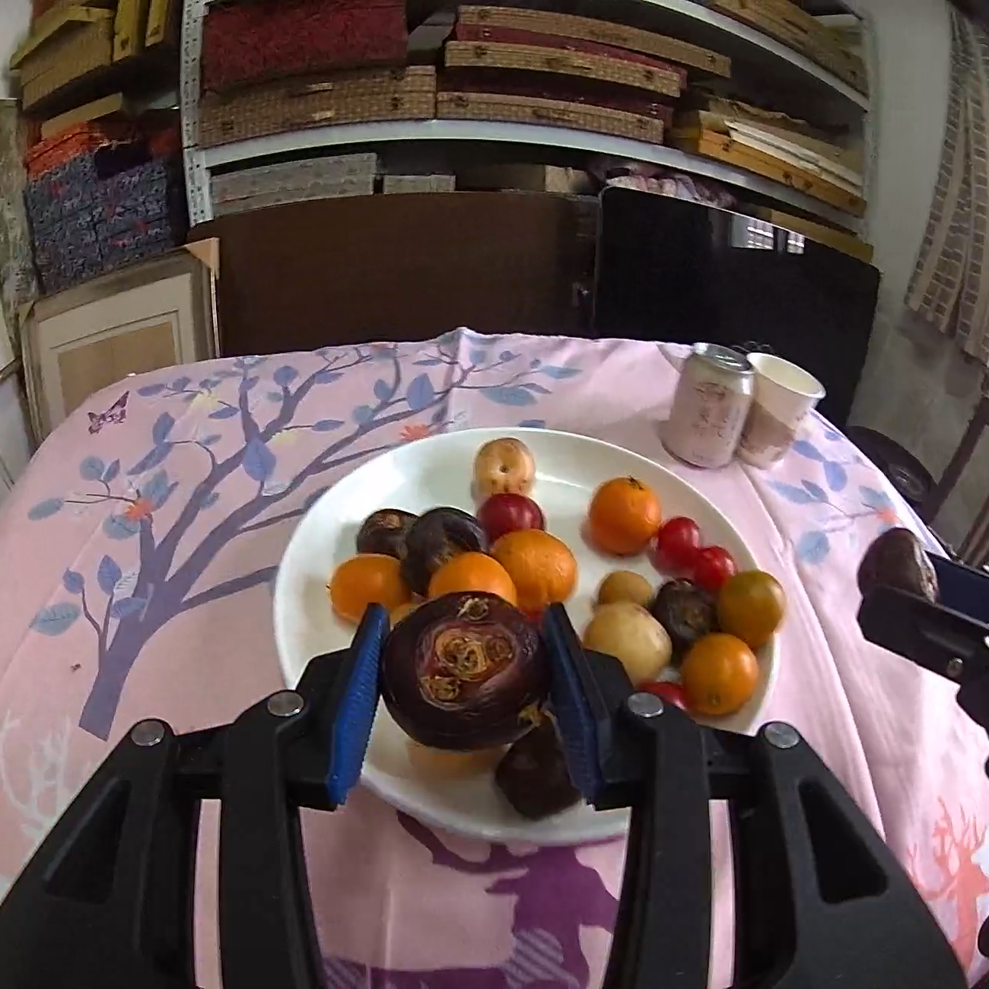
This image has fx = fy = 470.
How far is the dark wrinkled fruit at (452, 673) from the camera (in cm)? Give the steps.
Real size ≈ 3.9 cm
Endpoints: (381, 685), (546, 658)
Size in the image = √((546 − 381)² + (685 − 658)²) = 167 px
Depth = focal length × real size / size in the image = 470 × 3.9 / 167 = 11.0 cm
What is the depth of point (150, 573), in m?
0.248
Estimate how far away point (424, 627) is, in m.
0.109
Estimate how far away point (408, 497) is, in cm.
28.6
